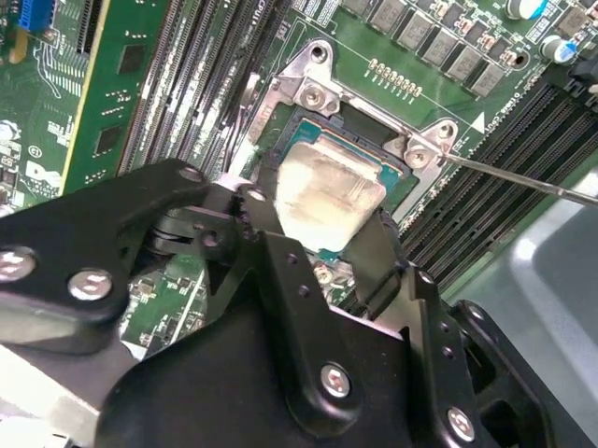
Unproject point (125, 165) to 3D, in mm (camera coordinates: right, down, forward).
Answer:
(-69, -23, 148)

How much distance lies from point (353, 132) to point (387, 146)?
0.047 feet

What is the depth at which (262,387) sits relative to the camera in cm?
6.2

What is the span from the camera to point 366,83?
5.17 inches

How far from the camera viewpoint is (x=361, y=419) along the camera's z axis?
0.07 meters

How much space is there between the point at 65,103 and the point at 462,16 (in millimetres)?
143

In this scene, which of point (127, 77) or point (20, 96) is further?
point (20, 96)

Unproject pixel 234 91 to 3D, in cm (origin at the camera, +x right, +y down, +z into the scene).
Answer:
(-2.2, -4.7, 13.3)

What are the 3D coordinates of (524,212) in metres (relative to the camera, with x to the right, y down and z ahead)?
(0.098, -0.004, 0.159)

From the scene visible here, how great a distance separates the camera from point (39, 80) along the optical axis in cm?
13.3

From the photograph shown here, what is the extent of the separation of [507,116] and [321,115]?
0.07 meters

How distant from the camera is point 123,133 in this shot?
135mm

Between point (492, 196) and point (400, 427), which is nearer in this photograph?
point (400, 427)

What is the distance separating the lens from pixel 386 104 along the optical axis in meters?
0.14

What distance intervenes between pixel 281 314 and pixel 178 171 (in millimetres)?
55

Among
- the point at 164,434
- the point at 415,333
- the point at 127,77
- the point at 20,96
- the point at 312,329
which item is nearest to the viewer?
the point at 164,434

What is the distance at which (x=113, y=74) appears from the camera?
10.9 cm

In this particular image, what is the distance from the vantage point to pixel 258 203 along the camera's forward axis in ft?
0.36

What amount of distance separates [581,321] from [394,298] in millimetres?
75

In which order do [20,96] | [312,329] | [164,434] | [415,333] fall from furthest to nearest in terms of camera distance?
[20,96]
[415,333]
[312,329]
[164,434]

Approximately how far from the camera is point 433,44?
0.12m

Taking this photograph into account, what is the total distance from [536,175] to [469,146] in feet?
0.10

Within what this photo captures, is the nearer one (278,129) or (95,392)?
(95,392)
